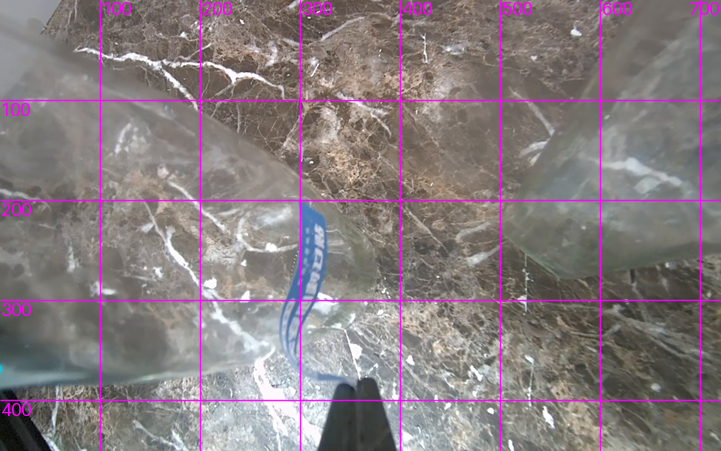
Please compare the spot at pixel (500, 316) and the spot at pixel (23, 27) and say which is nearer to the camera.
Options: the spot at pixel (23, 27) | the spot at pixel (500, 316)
the spot at pixel (500, 316)
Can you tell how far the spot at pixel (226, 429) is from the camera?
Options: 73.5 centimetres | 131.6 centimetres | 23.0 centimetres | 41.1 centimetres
23.0 centimetres
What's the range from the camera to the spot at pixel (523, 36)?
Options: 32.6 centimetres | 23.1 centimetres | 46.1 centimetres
23.1 centimetres
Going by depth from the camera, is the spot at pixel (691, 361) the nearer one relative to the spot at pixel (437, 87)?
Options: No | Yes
Yes
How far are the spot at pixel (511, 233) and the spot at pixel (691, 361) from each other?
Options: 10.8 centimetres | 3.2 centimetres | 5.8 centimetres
10.8 centimetres
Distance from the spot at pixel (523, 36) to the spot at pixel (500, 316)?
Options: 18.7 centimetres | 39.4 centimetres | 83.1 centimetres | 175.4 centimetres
18.7 centimetres
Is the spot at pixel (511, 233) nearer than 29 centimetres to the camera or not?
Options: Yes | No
Yes
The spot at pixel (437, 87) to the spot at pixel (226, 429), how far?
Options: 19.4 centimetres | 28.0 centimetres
28.0 centimetres
